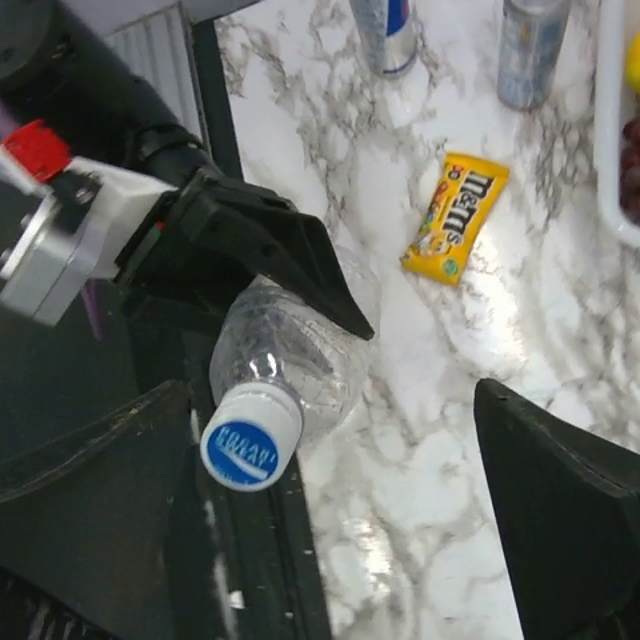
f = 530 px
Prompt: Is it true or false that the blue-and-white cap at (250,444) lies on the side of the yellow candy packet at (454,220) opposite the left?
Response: false

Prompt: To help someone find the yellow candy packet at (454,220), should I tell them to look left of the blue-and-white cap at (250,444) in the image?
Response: no

